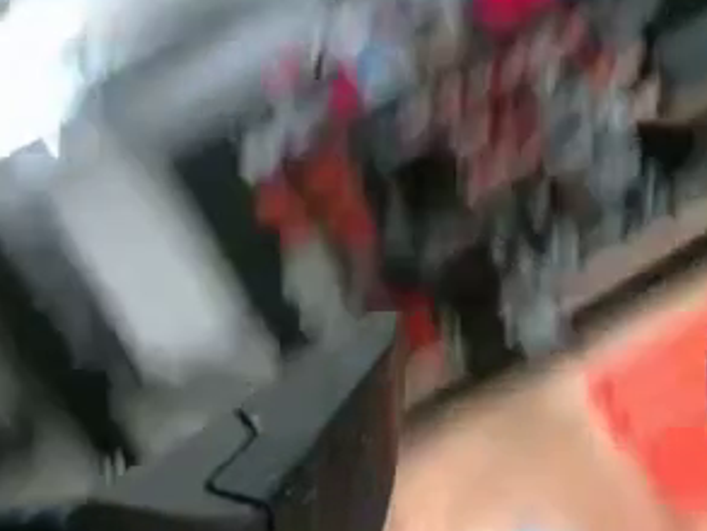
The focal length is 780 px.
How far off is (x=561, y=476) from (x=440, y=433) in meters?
0.205

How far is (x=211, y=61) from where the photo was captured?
273.7cm

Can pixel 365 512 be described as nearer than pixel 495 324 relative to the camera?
Yes

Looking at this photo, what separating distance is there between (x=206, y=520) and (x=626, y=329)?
698 mm

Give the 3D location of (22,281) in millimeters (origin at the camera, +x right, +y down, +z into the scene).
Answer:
(-294, 12, 765)

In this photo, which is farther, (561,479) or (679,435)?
(561,479)

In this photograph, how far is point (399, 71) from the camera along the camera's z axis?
2405mm

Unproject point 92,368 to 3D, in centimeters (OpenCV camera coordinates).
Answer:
(-23.7, 9.4, 78.1)

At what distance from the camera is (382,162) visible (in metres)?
0.626

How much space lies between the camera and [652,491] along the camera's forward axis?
45.5 centimetres

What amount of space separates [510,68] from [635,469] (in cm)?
198.7

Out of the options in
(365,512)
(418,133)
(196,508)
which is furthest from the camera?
(418,133)

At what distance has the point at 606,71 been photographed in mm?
2301

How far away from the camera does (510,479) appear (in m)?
0.571

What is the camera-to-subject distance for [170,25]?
8.998 ft

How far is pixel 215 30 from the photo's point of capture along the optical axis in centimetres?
272.4

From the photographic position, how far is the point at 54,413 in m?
0.772

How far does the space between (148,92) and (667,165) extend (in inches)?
69.29

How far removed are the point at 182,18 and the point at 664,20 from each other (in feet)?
5.262

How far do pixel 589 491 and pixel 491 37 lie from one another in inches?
79.88

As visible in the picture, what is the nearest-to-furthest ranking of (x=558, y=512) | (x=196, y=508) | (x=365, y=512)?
(x=196, y=508) < (x=365, y=512) < (x=558, y=512)

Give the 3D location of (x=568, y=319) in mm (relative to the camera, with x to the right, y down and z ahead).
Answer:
(211, 54, 750)

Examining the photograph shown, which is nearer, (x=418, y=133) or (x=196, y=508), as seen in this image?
(x=196, y=508)
